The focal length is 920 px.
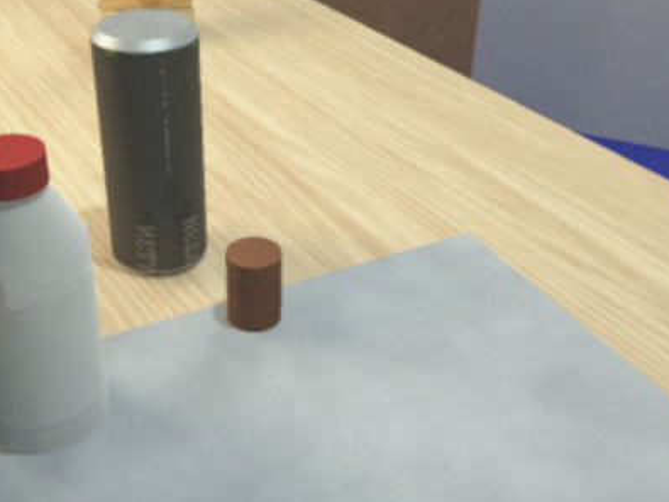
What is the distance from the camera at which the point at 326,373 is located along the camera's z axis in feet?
1.431

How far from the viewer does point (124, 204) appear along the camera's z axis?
0.471 meters

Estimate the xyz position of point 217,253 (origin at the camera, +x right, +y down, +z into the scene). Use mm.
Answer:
(-66, 1, 517)

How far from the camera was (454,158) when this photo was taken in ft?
2.046

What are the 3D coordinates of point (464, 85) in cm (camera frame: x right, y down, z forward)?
(10.4, -13.2, 72.8)

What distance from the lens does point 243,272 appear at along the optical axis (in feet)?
1.443

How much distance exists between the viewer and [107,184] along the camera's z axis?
47.5cm

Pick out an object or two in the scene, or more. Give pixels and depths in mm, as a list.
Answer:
- cylinder (253, 284): 443 mm
- can (151, 138): 447 mm

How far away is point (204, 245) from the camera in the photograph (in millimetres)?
506

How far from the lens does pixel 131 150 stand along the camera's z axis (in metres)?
0.451

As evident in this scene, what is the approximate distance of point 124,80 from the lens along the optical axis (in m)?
0.431

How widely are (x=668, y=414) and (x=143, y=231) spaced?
0.270 meters
